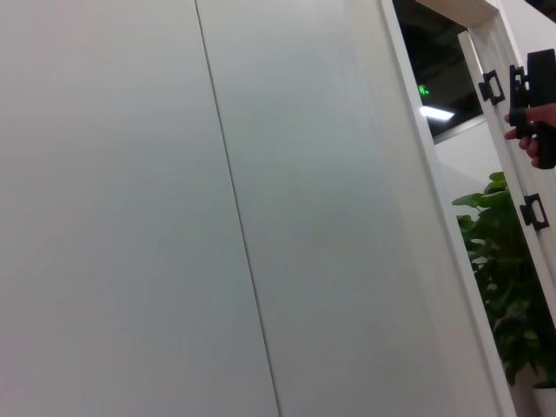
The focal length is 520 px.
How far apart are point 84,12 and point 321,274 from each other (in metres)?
0.519

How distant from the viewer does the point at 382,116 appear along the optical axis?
118.1cm

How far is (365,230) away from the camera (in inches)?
39.44

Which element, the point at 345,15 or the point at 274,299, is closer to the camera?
the point at 274,299

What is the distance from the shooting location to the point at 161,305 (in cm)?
64.4

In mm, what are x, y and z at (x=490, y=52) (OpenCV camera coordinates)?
(828, -631, 2133)

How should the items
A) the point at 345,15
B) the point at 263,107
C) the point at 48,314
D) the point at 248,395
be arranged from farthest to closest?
the point at 345,15
the point at 263,107
the point at 248,395
the point at 48,314

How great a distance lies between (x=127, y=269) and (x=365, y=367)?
1.486 ft

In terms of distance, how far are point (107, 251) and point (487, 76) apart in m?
1.871

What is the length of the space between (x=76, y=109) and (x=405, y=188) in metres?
0.735

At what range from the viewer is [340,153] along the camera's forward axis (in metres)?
1.019

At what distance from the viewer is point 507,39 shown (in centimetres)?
209.8

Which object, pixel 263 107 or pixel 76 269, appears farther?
pixel 263 107

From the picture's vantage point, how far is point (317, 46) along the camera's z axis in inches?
42.23

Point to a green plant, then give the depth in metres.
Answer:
(512, 277), 3.147 metres

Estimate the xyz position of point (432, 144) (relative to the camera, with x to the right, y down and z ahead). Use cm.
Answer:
(37.0, -16.2, 132.0)

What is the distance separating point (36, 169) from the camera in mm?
587

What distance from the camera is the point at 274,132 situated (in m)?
0.895
